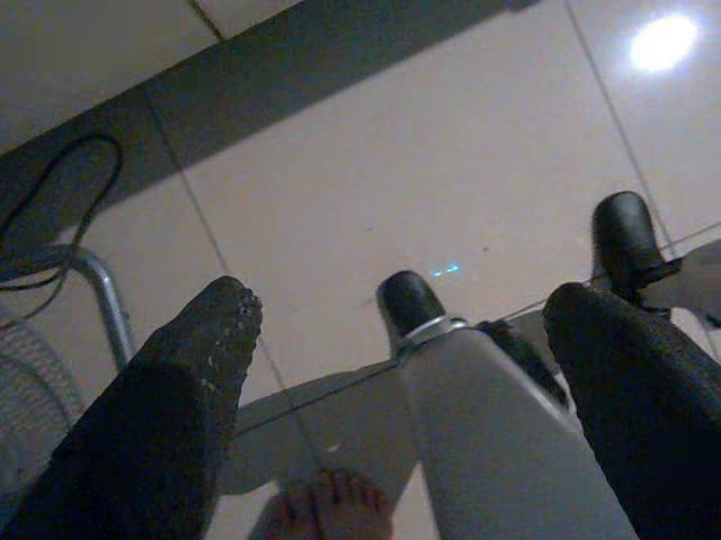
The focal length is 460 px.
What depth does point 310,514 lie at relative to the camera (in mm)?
654

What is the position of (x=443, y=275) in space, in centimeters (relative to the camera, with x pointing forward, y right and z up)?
(63.2, 11.1, -0.5)

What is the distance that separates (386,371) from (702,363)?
0.59m

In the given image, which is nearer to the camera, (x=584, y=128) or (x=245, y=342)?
(x=245, y=342)

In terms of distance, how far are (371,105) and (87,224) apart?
433 mm

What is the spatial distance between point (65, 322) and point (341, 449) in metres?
0.43

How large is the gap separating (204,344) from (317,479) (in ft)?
2.15

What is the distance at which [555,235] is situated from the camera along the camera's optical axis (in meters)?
0.62

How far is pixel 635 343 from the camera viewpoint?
0.07 m

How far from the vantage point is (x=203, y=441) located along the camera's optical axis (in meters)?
0.07

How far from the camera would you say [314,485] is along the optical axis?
2.171ft

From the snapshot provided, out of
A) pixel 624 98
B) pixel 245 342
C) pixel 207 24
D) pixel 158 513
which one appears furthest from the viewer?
pixel 624 98

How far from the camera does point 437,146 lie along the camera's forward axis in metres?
0.62

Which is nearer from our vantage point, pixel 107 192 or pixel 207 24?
pixel 207 24

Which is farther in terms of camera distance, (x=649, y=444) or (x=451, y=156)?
(x=451, y=156)

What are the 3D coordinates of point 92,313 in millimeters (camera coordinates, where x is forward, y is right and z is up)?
(648, -384, -59)

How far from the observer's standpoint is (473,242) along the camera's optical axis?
62.6cm

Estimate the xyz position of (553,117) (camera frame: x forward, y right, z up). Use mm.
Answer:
(606, 255, 207)

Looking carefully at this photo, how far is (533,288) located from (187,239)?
1.600ft

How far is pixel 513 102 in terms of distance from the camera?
0.61 metres

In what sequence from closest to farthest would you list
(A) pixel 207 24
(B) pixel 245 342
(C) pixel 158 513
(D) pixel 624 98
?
1. (C) pixel 158 513
2. (B) pixel 245 342
3. (A) pixel 207 24
4. (D) pixel 624 98

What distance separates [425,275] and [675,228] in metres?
0.34

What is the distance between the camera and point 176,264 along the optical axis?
2.126ft
